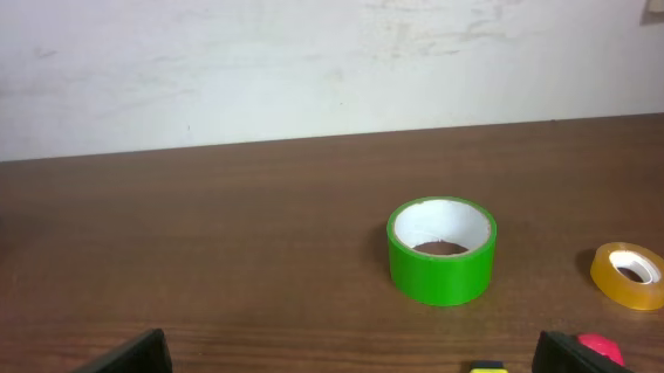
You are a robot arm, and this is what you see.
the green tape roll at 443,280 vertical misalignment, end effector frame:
10.1 cm down.
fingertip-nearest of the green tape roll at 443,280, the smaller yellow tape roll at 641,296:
The green tape roll.
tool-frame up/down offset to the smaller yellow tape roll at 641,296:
10.4 cm down.
